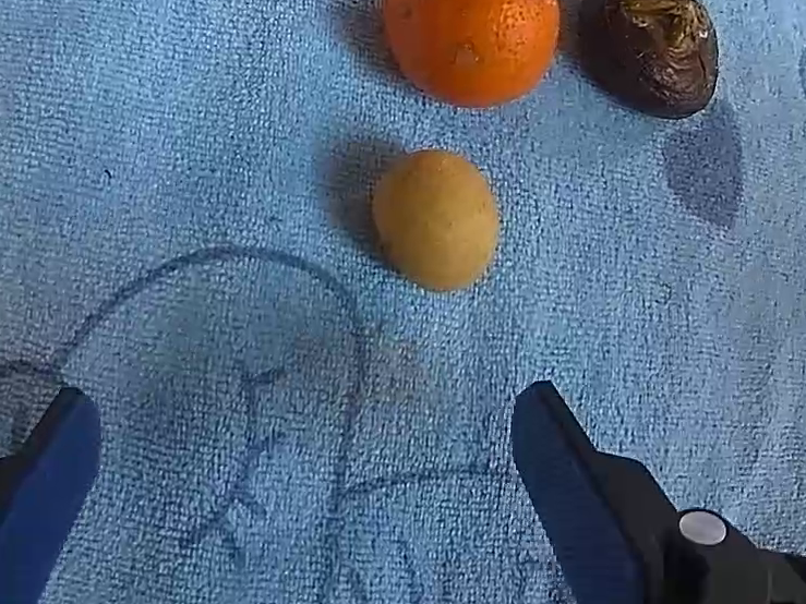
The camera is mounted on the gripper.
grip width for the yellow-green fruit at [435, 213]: 2.4 centimetres
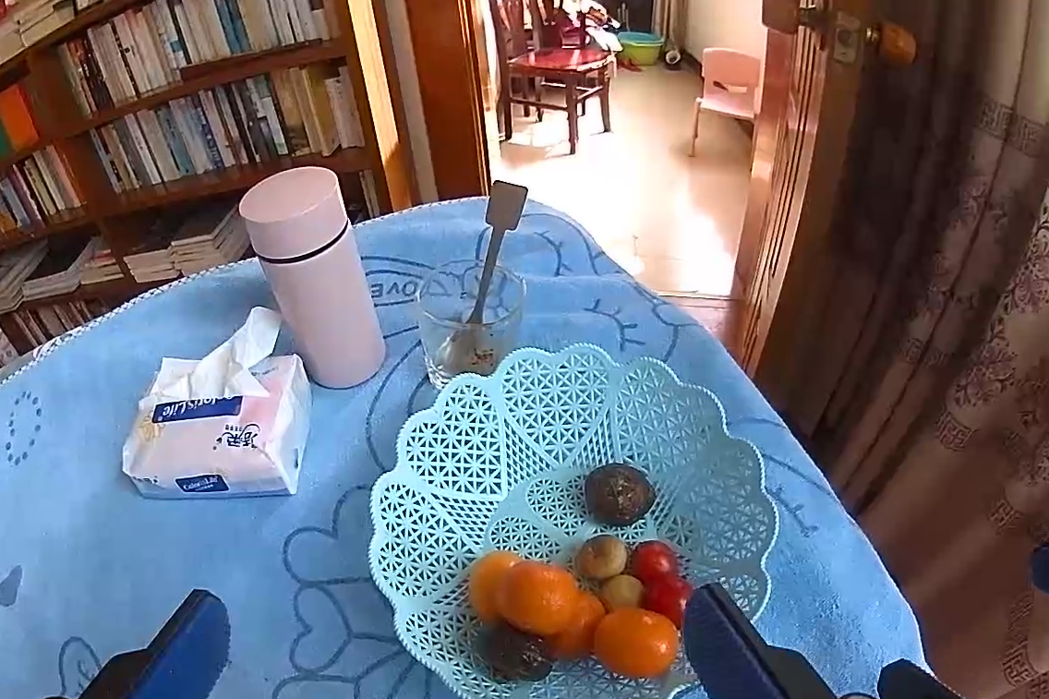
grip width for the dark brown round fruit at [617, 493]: 4.2 centimetres
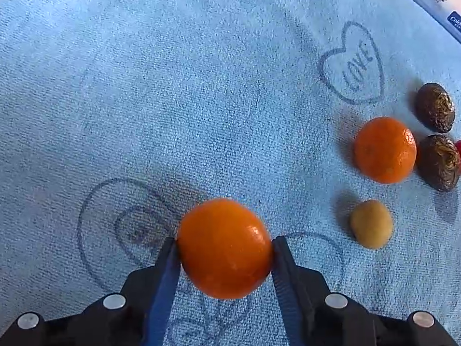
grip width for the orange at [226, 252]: 3.6 centimetres
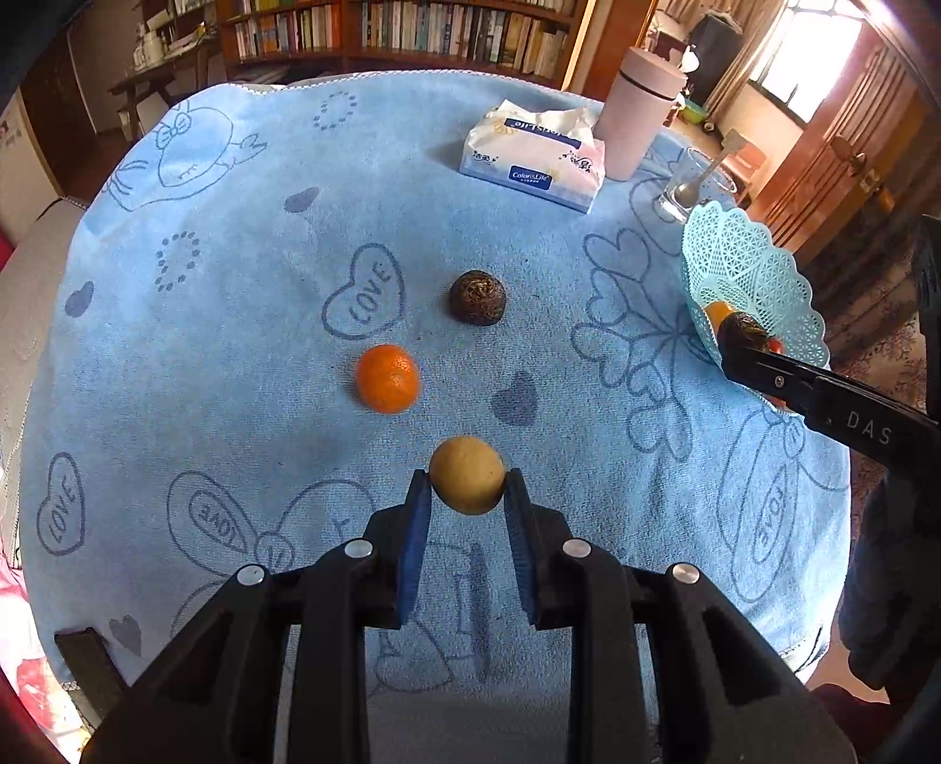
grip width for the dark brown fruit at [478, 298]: 3.8 centimetres
